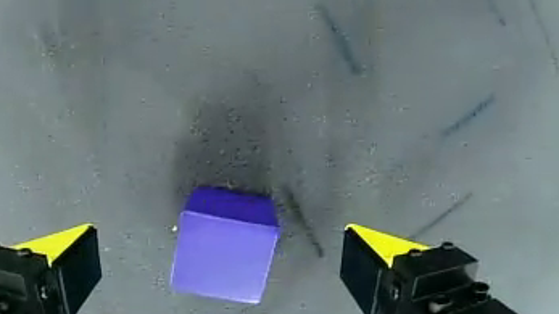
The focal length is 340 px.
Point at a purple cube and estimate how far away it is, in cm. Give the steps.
Position in the image: (224, 243)
Edges: (178, 236), (274, 252)
Apparent size = sqrt((274 - 178)**2 + (252 - 236)**2) = 97 px
Real size ~ 2.9 cm
Depth = focal length * real size / apparent size = 340 * 2.9 / 97 = 10.2 cm
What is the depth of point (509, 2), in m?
0.118
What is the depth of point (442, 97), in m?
0.122
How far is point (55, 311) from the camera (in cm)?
6.9
